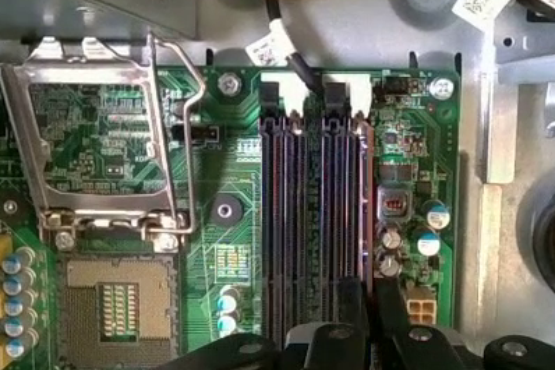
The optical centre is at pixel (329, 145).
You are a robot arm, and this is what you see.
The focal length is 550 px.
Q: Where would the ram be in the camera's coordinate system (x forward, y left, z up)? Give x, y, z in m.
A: (0.183, -0.012, -0.026)
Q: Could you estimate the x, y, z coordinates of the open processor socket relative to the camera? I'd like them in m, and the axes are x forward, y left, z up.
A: (0.194, 0.077, -0.054)
